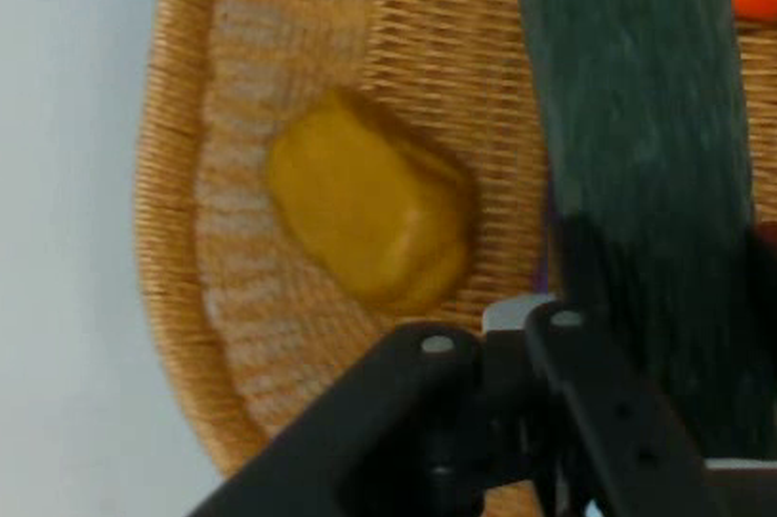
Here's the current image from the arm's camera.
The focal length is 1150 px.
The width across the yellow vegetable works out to 2.3 inches.
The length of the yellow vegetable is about 3.2 inches.
